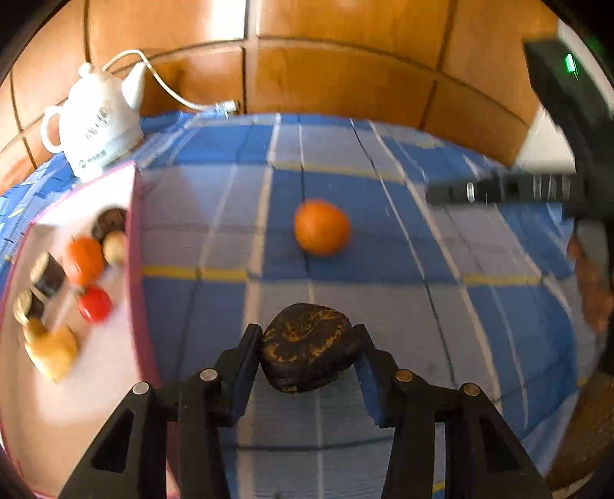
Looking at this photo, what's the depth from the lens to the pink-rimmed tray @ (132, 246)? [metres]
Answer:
Roughly 0.139 metres.
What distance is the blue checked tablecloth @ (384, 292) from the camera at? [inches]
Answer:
Roughly 6.5 inches.
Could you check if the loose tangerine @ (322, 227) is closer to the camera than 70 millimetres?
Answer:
No.
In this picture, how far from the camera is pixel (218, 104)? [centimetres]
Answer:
Roughly 37.0 centimetres.
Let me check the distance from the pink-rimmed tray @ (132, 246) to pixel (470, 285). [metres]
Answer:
Roughly 0.282 metres.
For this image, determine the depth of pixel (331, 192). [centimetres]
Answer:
Roughly 23.6 centimetres.
